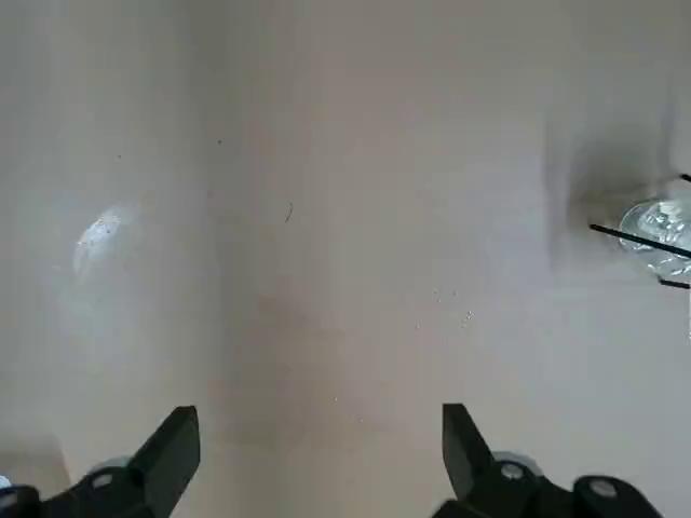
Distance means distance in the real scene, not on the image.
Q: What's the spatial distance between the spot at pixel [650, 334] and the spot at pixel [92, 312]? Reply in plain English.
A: The distance separating the spot at pixel [650, 334] and the spot at pixel [92, 312] is roughly 63.8 centimetres.
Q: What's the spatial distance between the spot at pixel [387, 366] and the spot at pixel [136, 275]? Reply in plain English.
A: The distance separating the spot at pixel [387, 366] and the spot at pixel [136, 275] is roughly 29.8 centimetres.
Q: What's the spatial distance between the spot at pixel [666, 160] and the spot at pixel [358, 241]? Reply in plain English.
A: The distance separating the spot at pixel [666, 160] and the spot at pixel [358, 241] is roughly 32.9 centimetres.
